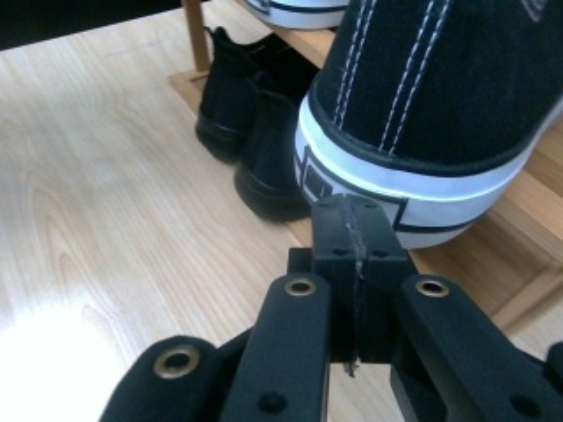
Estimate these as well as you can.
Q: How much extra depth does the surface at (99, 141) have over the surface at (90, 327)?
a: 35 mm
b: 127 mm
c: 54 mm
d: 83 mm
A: b: 127 mm
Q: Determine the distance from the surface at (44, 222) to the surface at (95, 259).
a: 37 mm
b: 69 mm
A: b: 69 mm
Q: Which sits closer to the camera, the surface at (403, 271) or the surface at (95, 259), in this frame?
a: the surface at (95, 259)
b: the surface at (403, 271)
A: b: the surface at (403, 271)
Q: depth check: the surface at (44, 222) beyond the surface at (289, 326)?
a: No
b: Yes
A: b: Yes
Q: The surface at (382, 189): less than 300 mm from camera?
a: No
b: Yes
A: b: Yes
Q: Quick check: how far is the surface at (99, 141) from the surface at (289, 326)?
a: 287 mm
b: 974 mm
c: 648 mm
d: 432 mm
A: d: 432 mm
